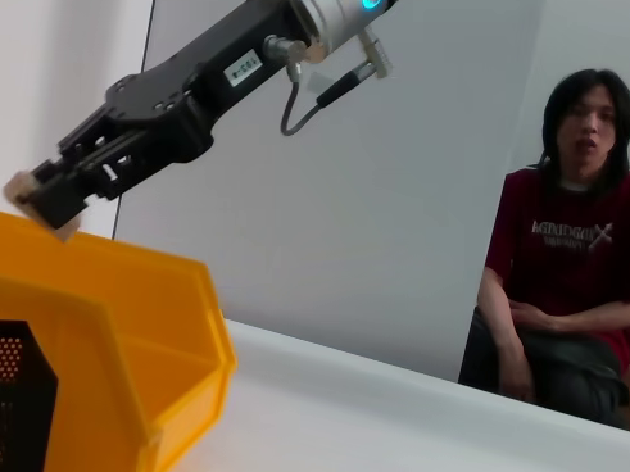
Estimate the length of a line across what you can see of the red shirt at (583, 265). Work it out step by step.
Real span ≈ 31.9 cm
Edge pixels: (581, 311), (587, 193)
Apparent span = √((587 - 581)² + (311 - 193)²) = 118 px
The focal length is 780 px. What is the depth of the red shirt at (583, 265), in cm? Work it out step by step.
Distance from the camera = focal length × real span / apparent span = 780 × 31.9 / 118 = 210.9 cm
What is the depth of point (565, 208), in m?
2.121
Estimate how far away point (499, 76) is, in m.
0.795
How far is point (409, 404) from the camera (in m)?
0.687
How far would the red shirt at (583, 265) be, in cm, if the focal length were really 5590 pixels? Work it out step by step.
Distance from the camera = focal length × real span / apparent span = 5590 × 31.9 / 118 = 1511.2 cm
